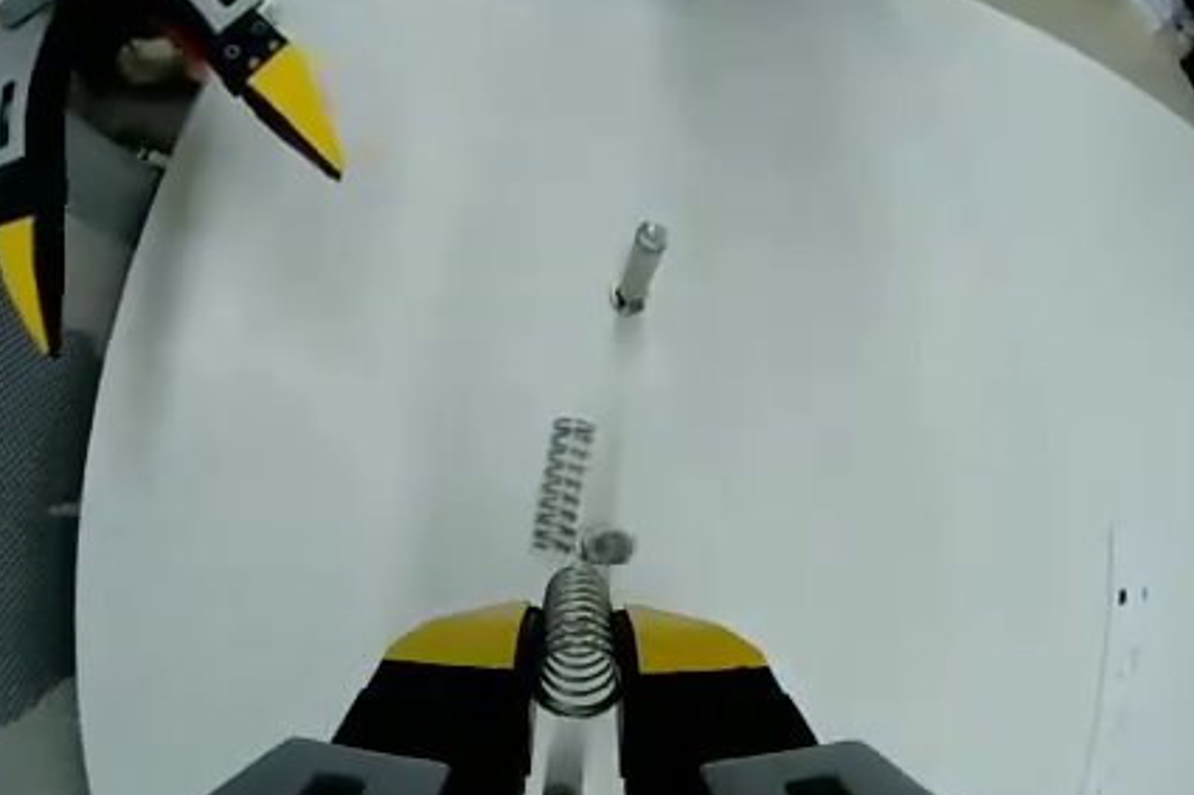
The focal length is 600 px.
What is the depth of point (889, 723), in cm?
20.4
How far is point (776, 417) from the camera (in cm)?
24.5
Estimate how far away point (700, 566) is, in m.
0.224
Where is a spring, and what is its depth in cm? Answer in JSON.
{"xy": [571, 439], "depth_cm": 23.7}
